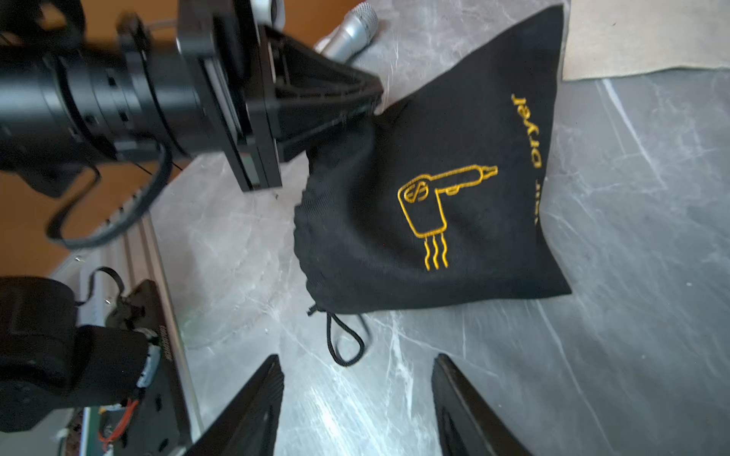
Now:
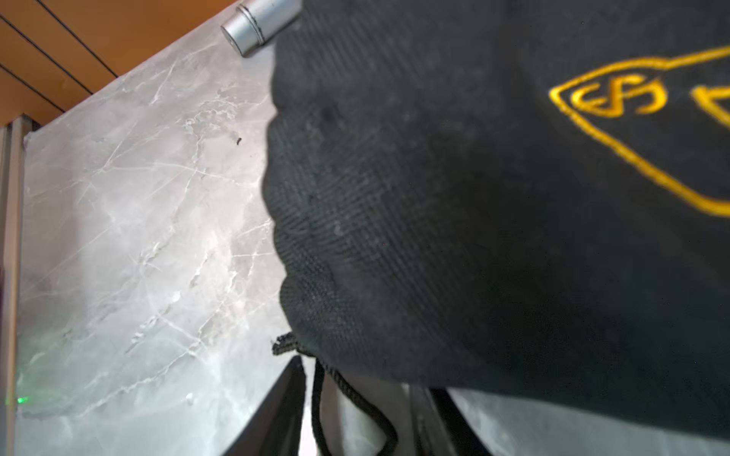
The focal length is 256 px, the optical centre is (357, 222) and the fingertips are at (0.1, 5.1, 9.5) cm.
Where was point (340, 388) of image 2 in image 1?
[336, 322]
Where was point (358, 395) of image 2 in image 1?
[343, 324]
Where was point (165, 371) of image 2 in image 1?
[253, 321]
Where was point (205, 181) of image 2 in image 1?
[260, 222]
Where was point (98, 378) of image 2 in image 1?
[221, 328]
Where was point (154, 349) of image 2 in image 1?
[246, 312]
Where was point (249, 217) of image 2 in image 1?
[286, 242]
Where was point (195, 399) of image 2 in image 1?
[269, 331]
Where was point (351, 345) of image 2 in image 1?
[334, 298]
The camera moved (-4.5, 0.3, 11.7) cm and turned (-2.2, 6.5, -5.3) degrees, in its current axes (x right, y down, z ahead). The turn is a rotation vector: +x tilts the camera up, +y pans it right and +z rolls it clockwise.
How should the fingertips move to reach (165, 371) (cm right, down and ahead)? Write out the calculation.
Same point in image 1: (253, 321)
Lens distortion: small
Without the rotation = (253, 321) rotated by (2.2, -6.5, 5.3) degrees = (210, 303)
Disparity in y = 303 − 371 = -68 px
Pixels from centre = 303 − 222 = 81 px
Depth = (focal length × move down − pixels from centre × move ahead) ÷ disparity = (256 × 0.3 − 81 × 11.7) ÷ (-68) = (76.8 − 947.7) ÷ (-68) = -870.9 ÷ (-68) = 12.8 cm
Right of the camera ≈ -9.6 cm
Down from the camera ≈ 7.0 cm
From the fingertips = (right, down, depth) − fingertips = (-9.6, 7.0, 12.8) − (0.1, 5.1, 9.5) = (-9.7, 1.9, 3.3) cm
Between the fingers? no
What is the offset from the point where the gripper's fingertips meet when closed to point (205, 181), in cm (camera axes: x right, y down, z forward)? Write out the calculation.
Same point in image 1: (260, 222)
Lens distortion: small
Without the rotation = (260, 222) rotated by (2.2, -6.5, 5.3) degrees = (226, 201)
Disparity in x = 226 − 205 = 21 px
Pixels from centre = 226 − 357 = -131 px
Depth = (focal length × move right − pixels from centre × move ahead) ÷ disparity = (256 × (-4.5) − (-131) × 11.7) ÷ 21 = (-1152 − (-1532.7)) ÷ 21 = 380.7 ÷ 21 = 18.1 cm
Right of the camera = (x − centre x) × depth ÷ focal length = (205 − 357) × 18.1 ÷ 256 = -10.7 cm
Down from the camera = (y − centre y) × depth ÷ focal length = (181 − 222) × 18.1 ÷ 256 = -2.9 cm
From the fingertips = (right, down, depth) − fingertips = (-10.7, -2.9, 18.1) − (0.1, 5.1, 9.5) = (-10.8, -8.0, 8.6) cm
Between the fingers? no
